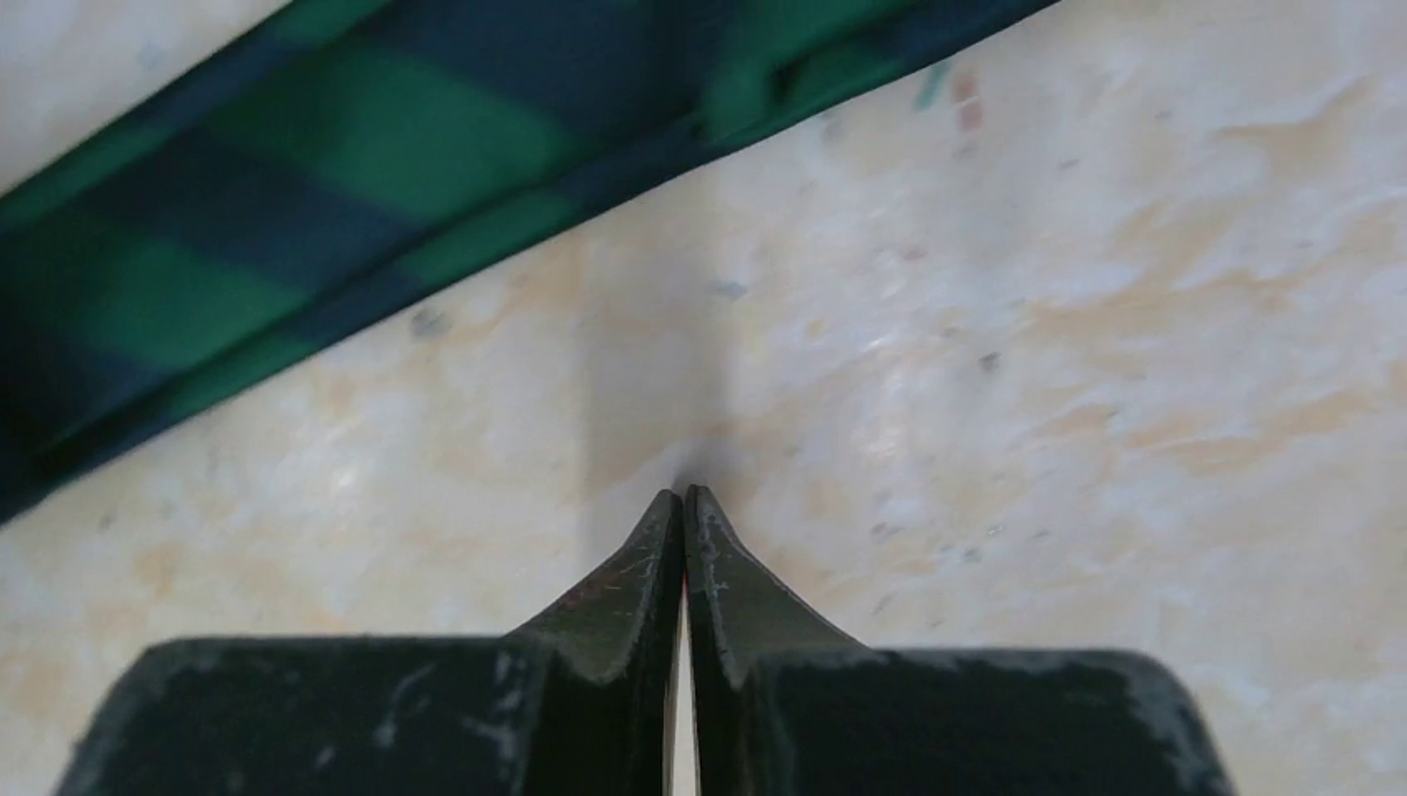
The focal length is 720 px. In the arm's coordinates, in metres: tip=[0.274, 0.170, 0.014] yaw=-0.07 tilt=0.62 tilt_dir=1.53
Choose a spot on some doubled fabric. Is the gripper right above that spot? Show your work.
Doubled fabric: pixel (402, 133)
Where the gripper would land: (685, 497)
Offset right in the picture ≈ -0.049 m
Offset up in the picture ≈ 0.072 m
Picture right, in the arm's axes = (cos(yaw), sin(yaw)) = (cos(-0.07), sin(-0.07)) = (0.998, -0.070)
Picture up, in the arm's axes = (-sin(yaw), cos(yaw)) = (0.070, 0.998)
Move = offset right × picture right + offset up × picture up = -0.049 × (0.998, -0.070) + 0.072 × (0.070, 0.998) = (-0.044, 0.075) m
New position = tip + move = (0.274, 0.170) + (-0.044, 0.075) = (0.230, 0.245) m
Distance to move = √((-0.044)² + 0.075²) = 0.087 m
Lined up (within 0.02 m)? 0.087 ≥ 0.02, so no
